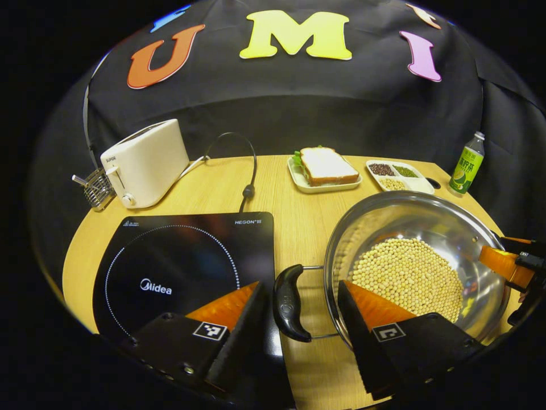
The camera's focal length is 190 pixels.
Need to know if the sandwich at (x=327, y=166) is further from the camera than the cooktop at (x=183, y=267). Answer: yes
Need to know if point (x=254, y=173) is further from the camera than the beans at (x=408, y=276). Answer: yes
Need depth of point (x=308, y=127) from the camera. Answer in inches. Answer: 21.8 inches
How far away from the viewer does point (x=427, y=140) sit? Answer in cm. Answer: 52.7 centimeters
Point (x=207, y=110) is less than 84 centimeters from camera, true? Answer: yes
